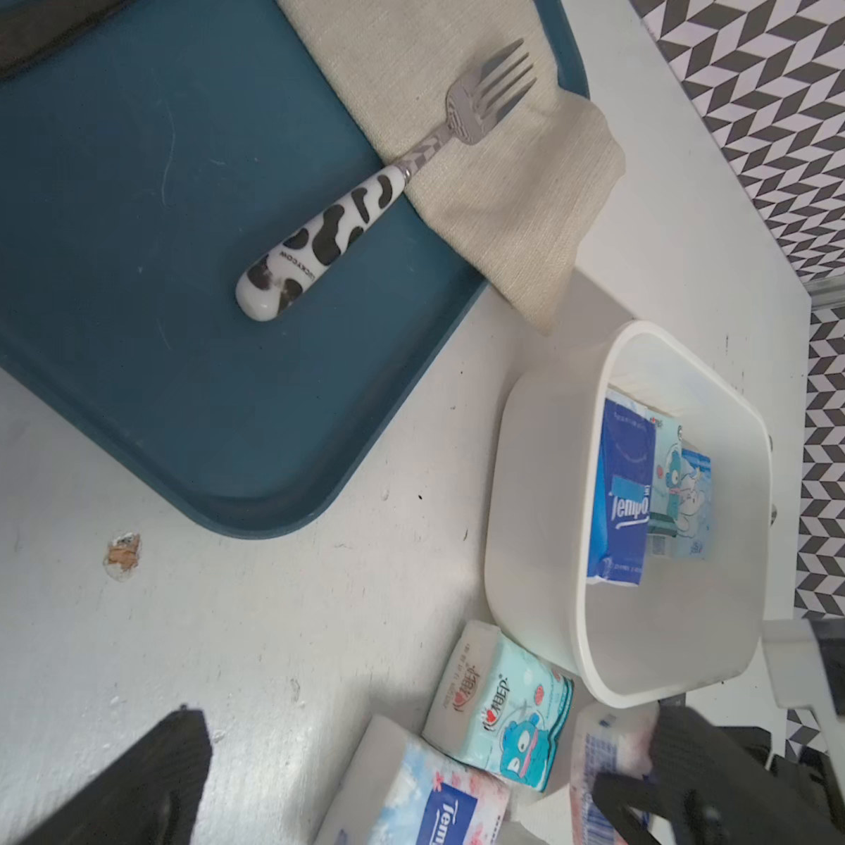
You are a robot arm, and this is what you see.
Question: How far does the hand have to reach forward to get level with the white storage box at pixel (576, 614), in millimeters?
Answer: 83 millimetres

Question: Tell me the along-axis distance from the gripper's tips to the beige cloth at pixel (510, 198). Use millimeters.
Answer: 187 millimetres

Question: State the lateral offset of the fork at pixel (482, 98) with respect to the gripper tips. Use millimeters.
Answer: right 38 millimetres

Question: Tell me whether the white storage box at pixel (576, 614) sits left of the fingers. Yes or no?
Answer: no

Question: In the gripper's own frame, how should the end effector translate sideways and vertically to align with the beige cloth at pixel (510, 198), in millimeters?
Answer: right 53 millimetres and up 85 millimetres

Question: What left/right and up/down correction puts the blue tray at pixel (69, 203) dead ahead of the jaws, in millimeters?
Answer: left 93 millimetres and up 85 millimetres

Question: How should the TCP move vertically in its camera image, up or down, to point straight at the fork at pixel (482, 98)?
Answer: up

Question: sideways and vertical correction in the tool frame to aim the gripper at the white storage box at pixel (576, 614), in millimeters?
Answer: right 73 millimetres and down 59 millimetres

